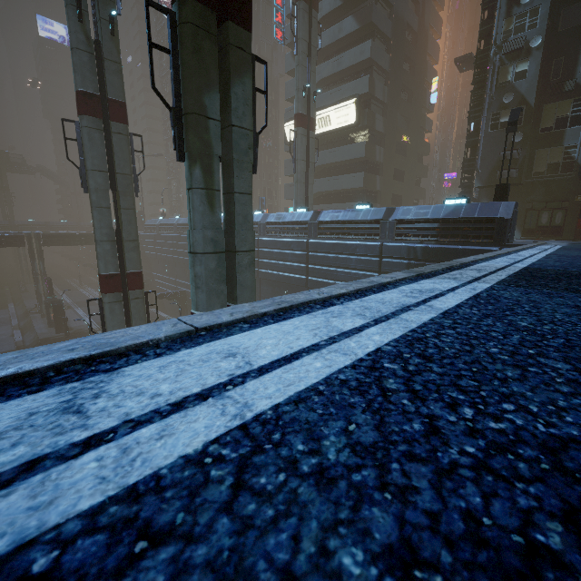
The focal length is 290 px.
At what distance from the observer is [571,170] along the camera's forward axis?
2045 cm

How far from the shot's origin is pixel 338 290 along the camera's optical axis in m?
2.72

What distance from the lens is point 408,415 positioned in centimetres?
92

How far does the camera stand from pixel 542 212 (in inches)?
867

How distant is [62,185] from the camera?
79562mm

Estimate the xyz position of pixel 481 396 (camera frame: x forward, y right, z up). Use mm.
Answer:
(1030, 678, -375)

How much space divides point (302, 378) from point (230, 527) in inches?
24.1

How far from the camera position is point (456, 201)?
1634 cm

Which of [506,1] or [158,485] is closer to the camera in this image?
[158,485]

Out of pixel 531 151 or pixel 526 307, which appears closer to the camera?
pixel 526 307

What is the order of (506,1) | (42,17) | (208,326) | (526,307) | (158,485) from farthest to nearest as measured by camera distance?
(42,17) → (506,1) → (526,307) → (208,326) → (158,485)

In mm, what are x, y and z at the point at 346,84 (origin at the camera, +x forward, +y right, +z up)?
(30406, 5844, 21522)

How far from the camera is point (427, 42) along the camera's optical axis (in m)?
35.8

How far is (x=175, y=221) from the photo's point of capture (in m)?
38.8

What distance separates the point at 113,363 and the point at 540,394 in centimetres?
172

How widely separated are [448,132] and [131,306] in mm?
60973

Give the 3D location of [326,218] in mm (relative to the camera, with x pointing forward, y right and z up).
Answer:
(21094, 2604, 5240)

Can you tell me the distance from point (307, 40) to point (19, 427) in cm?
3075

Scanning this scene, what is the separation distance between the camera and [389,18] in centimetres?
3019

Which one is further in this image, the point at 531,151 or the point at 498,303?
the point at 531,151

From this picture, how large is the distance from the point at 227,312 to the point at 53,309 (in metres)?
42.5

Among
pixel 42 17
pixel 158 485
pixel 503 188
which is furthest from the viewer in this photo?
pixel 42 17

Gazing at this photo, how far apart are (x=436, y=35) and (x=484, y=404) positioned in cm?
5342
